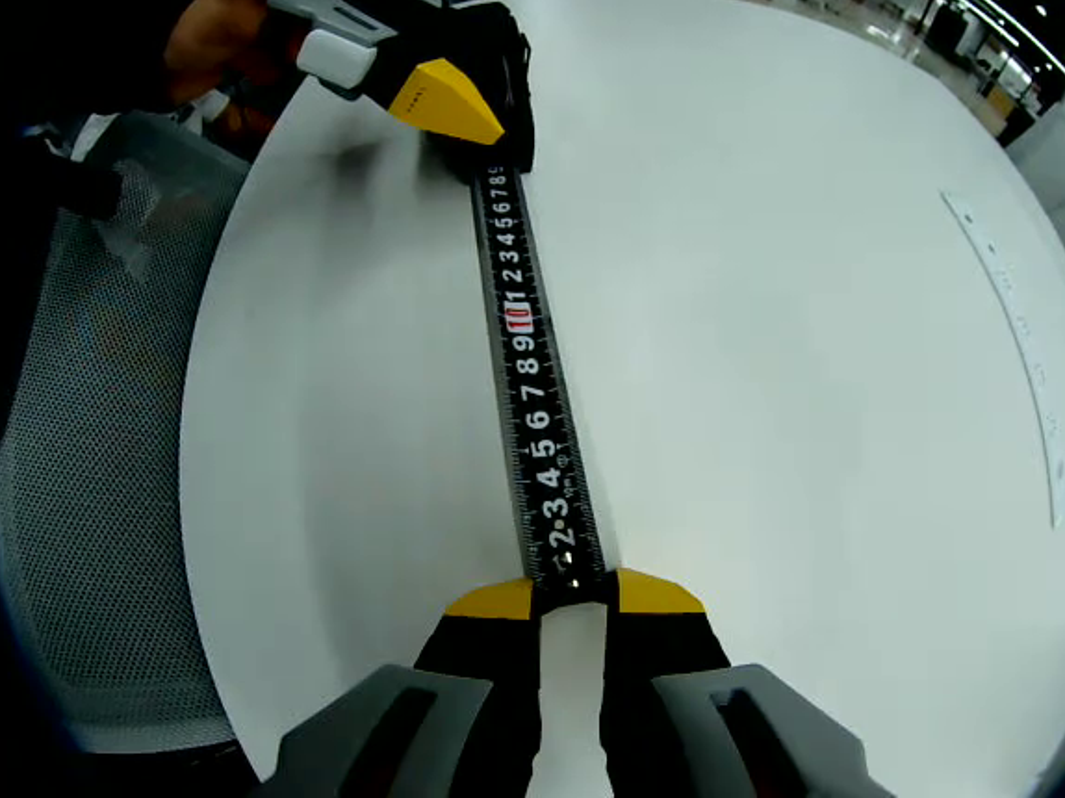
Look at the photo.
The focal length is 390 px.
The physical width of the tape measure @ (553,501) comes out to 2 cm.
